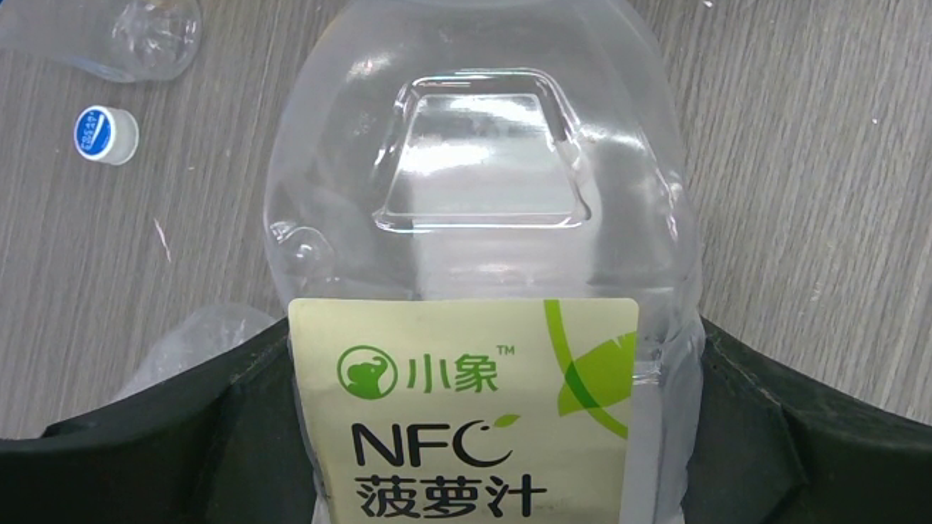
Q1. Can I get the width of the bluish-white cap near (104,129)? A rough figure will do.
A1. The bluish-white cap near (104,129) measures 0.03 m across.

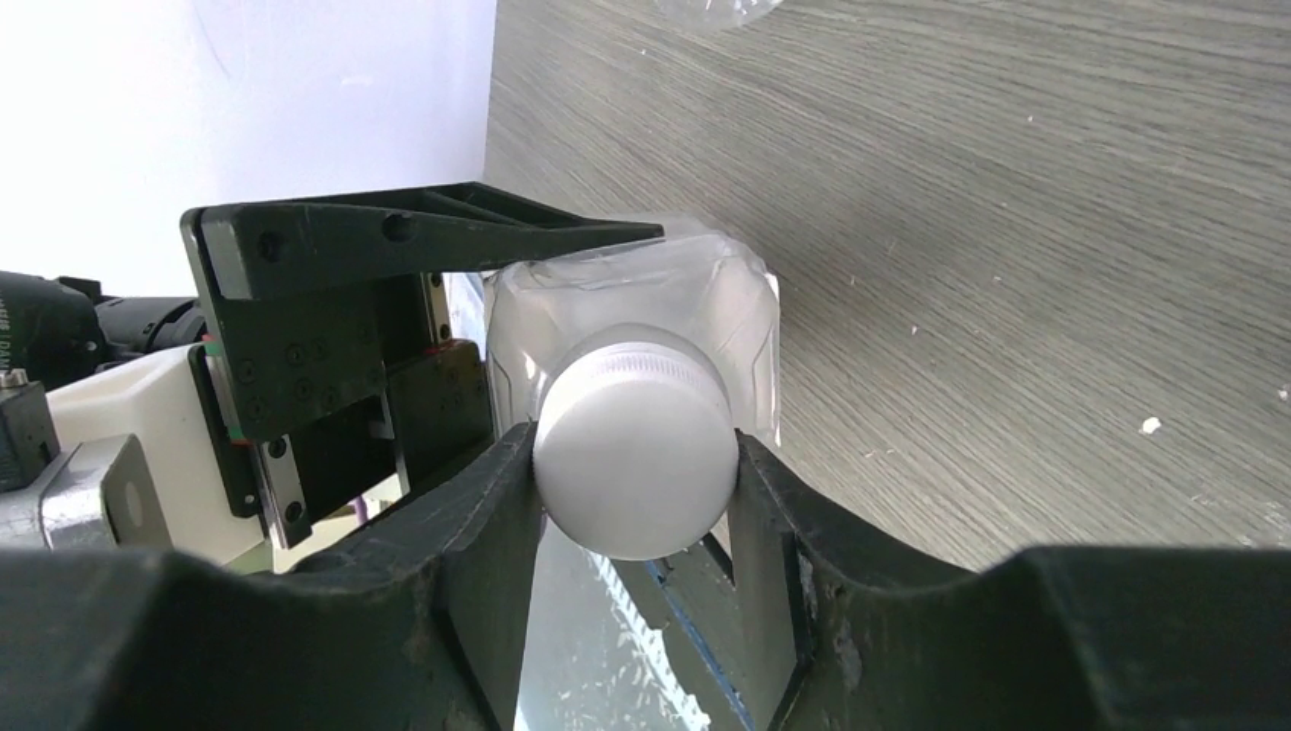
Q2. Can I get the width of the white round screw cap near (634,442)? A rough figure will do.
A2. The white round screw cap near (634,442) measures 0.04 m across.

